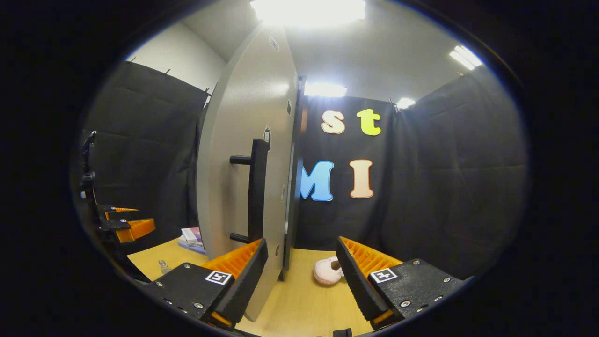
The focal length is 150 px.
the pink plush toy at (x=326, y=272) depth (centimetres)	50.1
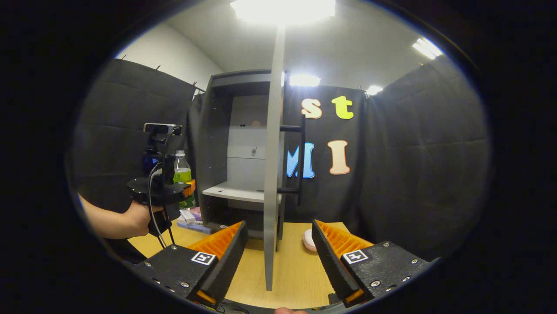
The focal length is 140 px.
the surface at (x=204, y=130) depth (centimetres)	56.2
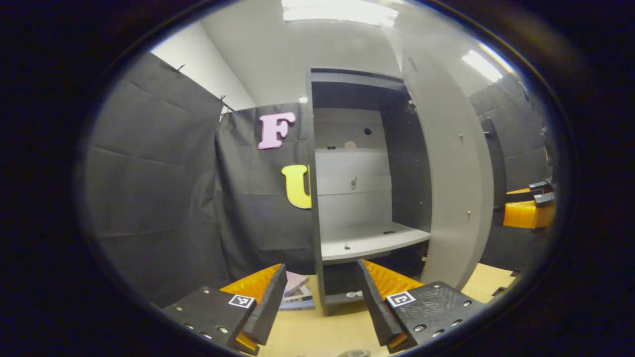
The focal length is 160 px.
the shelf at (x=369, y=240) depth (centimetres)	48.3
